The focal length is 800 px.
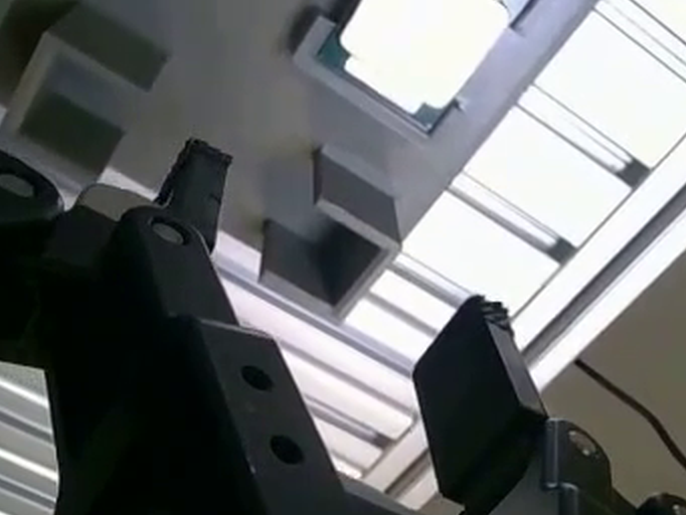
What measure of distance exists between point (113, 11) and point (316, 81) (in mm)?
70

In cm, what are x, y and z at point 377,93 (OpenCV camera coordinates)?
(1.1, -5.4, 26.5)

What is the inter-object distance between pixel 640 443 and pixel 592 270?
127.2 cm

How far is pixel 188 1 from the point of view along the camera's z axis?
0.256 metres

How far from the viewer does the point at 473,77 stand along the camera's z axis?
0.887 feet

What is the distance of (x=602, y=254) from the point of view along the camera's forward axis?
0.318 metres

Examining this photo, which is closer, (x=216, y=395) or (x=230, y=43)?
(x=216, y=395)

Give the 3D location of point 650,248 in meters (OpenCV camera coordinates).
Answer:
(0.121, -0.003, 0.316)

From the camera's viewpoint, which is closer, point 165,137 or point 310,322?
point 165,137

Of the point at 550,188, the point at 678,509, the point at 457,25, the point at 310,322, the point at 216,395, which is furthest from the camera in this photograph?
the point at 310,322

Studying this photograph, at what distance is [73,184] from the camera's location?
292mm

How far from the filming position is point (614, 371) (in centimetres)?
137.9

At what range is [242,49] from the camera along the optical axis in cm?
26.4

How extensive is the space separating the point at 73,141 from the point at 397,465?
0.209 m

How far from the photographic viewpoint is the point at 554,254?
318 millimetres

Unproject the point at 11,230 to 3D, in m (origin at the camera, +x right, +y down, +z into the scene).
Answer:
(-0.039, -0.003, 0.093)

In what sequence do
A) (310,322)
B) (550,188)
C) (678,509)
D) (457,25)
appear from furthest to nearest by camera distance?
(310,322) → (550,188) → (457,25) → (678,509)

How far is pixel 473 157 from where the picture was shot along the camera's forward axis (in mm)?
295

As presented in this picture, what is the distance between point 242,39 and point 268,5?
1.4cm

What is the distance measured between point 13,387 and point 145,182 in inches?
4.77

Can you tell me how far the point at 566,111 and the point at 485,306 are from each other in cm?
15.9

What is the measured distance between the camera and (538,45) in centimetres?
26.7

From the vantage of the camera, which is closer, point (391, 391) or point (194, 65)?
point (194, 65)
